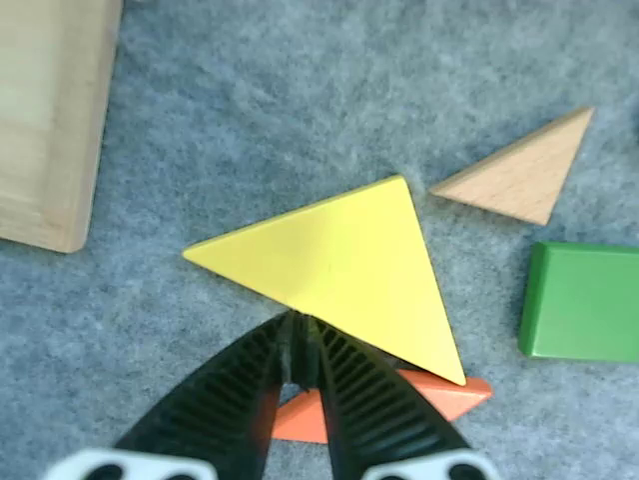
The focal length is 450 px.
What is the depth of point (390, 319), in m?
0.14
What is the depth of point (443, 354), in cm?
13.8
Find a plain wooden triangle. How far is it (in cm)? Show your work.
Location: (520, 175)
Endpoints: (509, 145), (548, 218)
Span in pixels = sqrt((548 - 509)^2 + (218 - 145)^2) = 83 px
Actual span: about 2.4 cm
Distance from the camera = focal length * actual span / span in pixels = 450 * 2.4 / 83 = 13.0 cm
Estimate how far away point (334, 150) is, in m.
0.13
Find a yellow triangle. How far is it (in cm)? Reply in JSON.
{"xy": [345, 266], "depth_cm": 13.2}
